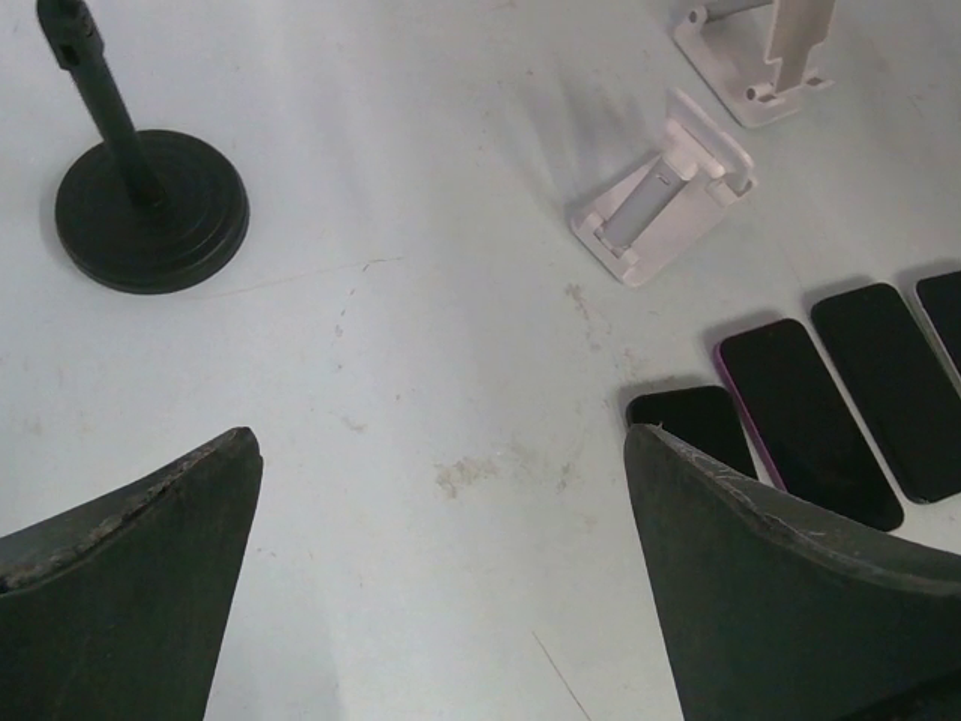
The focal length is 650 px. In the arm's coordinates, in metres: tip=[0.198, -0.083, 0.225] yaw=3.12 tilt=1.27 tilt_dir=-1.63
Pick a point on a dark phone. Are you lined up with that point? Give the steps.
Dark phone: at (939, 457)
Going straight down, the gripper lands at: (386, 544)
Gap right in the picture ≈ 0.357 m
Gap up in the picture ≈ 0.058 m
Picture right, in the arm's axes = (cos(yaw), sin(yaw)) = (cos(3.12), sin(3.12)) = (-1.000, 0.022)
Picture up, in the arm's axes = (-sin(yaw), cos(yaw)) = (-0.022, -1.000)
Move = gap right * picture right + gap up * picture up = 0.357 * (-1.000, 0.022) + 0.058 * (-0.022, -1.000) = (-0.358, -0.050) m
Target = tip + move = (0.198, -0.083) + (-0.358, -0.050) = (-0.160, -0.133) m
Distance to move = sqrt((-0.358)^2 + (-0.050)^2) = 0.361 m
Lined up (within 0.02 m)? 0.361 >= 0.02, so no
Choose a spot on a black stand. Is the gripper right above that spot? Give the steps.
Black stand: at (152, 196)
Going straight down, the gripper lands at: (386, 544)
Gap right in the picture ≈ -0.147 m
Gap up in the picture ≈ 0.195 m
Picture right, in the arm's axes = (cos(yaw), sin(yaw)) = (cos(3.12), sin(3.12)) = (-1.000, 0.022)
Picture up, in the arm's axes = (-sin(yaw), cos(yaw)) = (-0.022, -1.000)
Move = gap right * picture right + gap up * picture up = -0.147 * (-1.000, 0.022) + 0.195 * (-0.022, -1.000) = (0.143, -0.198) m
Target = tip + move = (0.198, -0.083) + (0.143, -0.198) = (0.341, -0.281) m
Distance to move = sqrt(0.143^2 + (-0.198)^2) = 0.244 m
Lined up (within 0.02 m)? 0.244 >= 0.02, so no
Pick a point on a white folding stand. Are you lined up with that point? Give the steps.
White folding stand: at (646, 218)
Going straight down, the gripper lands at: (386, 544)
Gap right in the picture ≈ 0.152 m
Gap up in the picture ≈ 0.192 m
Picture right, in the arm's axes = (cos(yaw), sin(yaw)) = (cos(3.12), sin(3.12)) = (-1.000, 0.022)
Picture up, in the arm's axes = (-sin(yaw), cos(yaw)) = (-0.022, -1.000)
Move = gap right * picture right + gap up * picture up = 0.152 * (-1.000, 0.022) + 0.192 * (-0.022, -1.000) = (-0.156, -0.189) m
Target = tip + move = (0.198, -0.083) + (-0.156, -0.189) = (0.042, -0.272) m
Distance to move = sqrt((-0.156)^2 + (-0.189)^2) = 0.245 m
Lined up (within 0.02 m)? 0.245 >= 0.02, so no
